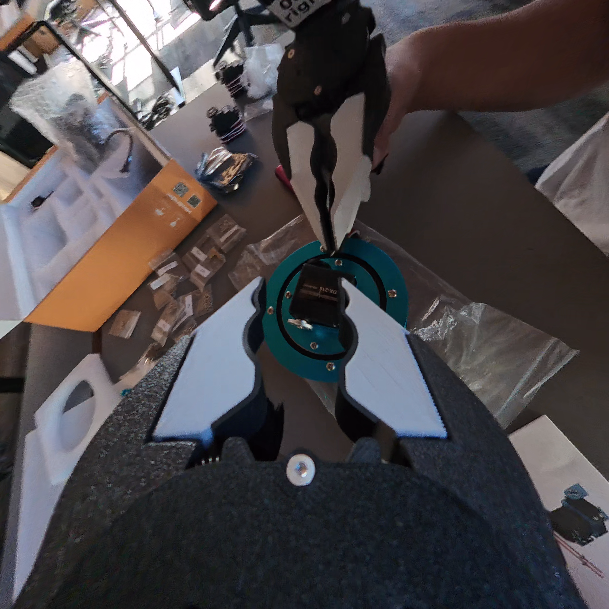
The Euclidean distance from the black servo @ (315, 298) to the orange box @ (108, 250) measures 314 millimetres.
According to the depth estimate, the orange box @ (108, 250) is 337 millimetres from the camera.
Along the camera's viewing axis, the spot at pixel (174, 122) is 513 millimetres out.
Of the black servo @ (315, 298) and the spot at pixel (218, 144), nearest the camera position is the black servo @ (315, 298).
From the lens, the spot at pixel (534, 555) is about 44 millimetres away.
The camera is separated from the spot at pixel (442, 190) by 280 millimetres.
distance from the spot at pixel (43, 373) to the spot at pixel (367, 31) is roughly 607 millimetres
